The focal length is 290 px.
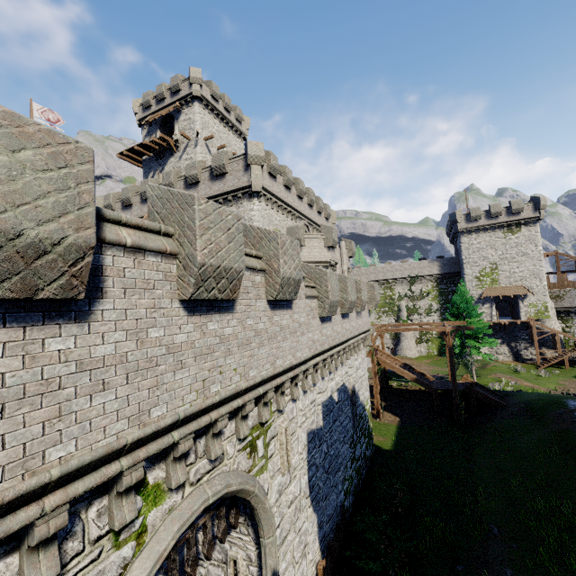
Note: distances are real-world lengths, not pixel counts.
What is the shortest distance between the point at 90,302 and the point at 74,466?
1910 mm

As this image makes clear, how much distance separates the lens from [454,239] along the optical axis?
164 feet

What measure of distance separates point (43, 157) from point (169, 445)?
14.1 feet

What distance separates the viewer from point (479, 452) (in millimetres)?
17922

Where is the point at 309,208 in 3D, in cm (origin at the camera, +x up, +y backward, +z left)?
(918, -3319, -244)

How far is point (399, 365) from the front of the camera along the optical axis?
27.5m

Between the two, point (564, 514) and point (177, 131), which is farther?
point (177, 131)

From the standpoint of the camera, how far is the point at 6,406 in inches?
114

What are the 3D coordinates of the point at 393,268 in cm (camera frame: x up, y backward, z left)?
(346, -5147, -1890)

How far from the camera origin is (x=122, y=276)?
413 cm

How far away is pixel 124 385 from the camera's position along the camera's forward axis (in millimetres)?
4004

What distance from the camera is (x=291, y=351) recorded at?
8719 mm

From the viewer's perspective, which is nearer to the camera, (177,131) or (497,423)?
(497,423)

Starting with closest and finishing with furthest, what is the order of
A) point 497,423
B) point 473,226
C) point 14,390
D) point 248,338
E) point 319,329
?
point 14,390, point 248,338, point 319,329, point 497,423, point 473,226

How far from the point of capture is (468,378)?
86.3 feet

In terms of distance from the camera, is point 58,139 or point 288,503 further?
point 288,503

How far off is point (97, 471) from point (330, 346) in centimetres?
930

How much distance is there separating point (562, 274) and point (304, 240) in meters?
40.6

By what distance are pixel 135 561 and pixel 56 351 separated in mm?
3581

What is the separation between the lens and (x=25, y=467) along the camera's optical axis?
2986 millimetres

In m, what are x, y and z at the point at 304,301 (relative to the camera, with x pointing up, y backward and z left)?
(-0.48, -10.01, -0.58)

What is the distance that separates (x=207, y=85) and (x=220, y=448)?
136 ft

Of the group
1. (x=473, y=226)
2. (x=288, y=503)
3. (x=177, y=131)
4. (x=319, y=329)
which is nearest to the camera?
(x=288, y=503)
